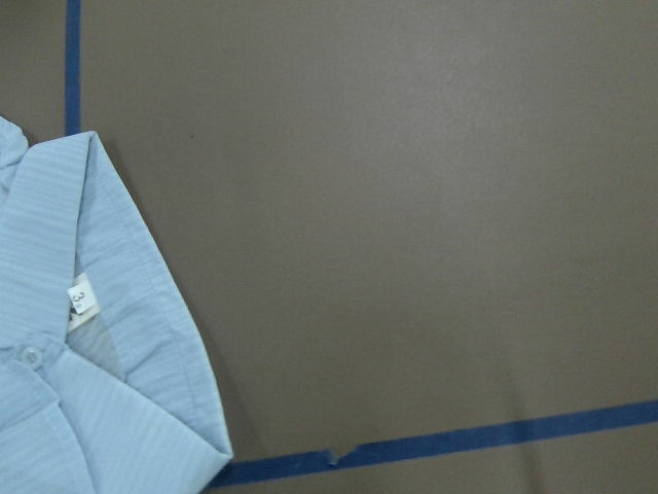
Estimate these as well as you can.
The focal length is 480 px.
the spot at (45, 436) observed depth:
23.9 centimetres
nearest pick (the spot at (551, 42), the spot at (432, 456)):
the spot at (432, 456)
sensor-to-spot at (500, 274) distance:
24.4 centimetres
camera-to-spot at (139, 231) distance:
26.6 centimetres
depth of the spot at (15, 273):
26.7 centimetres
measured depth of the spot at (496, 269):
24.5 centimetres
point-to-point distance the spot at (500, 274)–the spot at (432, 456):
9.5 centimetres
